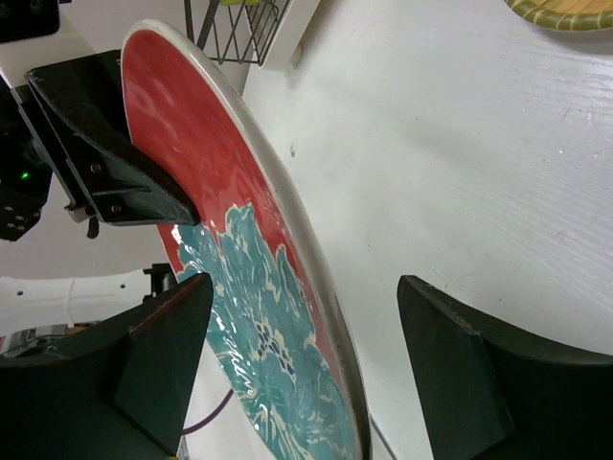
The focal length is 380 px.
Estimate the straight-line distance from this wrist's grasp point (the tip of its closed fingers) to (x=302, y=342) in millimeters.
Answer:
24

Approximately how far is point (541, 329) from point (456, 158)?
0.130 metres

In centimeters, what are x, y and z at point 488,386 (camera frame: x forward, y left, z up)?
(7.5, -3.7, -3.2)

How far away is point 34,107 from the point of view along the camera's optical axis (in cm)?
22.5

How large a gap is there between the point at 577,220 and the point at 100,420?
236mm

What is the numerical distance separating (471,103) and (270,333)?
0.719 feet

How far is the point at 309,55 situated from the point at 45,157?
368 mm

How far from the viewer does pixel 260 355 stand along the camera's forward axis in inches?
7.81

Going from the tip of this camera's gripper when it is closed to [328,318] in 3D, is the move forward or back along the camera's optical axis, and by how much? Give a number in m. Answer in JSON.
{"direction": "back", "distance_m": 0.061}

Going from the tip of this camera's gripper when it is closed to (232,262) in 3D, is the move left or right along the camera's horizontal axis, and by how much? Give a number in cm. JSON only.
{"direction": "left", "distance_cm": 3.7}

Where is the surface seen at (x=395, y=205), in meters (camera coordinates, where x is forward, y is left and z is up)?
(0.332, -0.081, 0.020)

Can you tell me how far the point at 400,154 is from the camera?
0.333 metres

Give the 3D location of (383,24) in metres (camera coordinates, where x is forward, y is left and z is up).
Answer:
(0.372, -0.080, 0.203)

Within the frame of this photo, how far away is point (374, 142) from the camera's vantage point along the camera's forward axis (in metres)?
0.366

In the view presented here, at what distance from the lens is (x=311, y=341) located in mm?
140

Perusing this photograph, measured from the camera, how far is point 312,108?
482 millimetres

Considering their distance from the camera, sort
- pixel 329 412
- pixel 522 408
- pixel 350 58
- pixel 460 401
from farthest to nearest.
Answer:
pixel 350 58 > pixel 329 412 > pixel 460 401 > pixel 522 408

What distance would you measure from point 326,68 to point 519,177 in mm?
300

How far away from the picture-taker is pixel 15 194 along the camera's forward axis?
0.296 metres

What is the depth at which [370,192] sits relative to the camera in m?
0.365

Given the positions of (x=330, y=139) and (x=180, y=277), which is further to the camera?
(x=330, y=139)

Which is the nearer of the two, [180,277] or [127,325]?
[127,325]

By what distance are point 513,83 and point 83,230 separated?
79.3cm

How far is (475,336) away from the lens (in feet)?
0.269

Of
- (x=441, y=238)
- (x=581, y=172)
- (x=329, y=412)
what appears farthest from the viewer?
(x=441, y=238)

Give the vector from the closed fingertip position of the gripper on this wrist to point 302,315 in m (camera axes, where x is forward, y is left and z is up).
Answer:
(-0.009, 0.000, -0.011)

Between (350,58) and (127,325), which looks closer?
(127,325)
